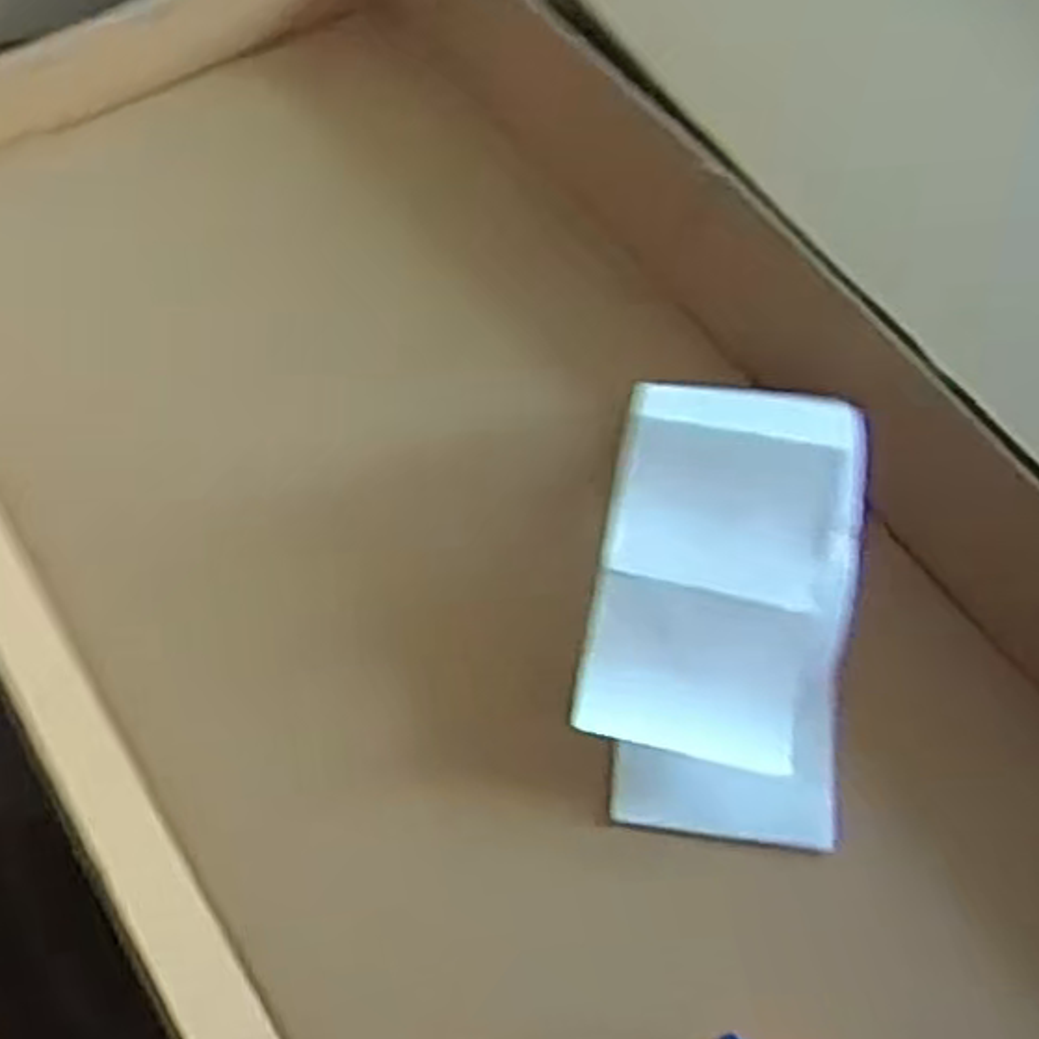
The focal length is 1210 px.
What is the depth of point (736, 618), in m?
0.541
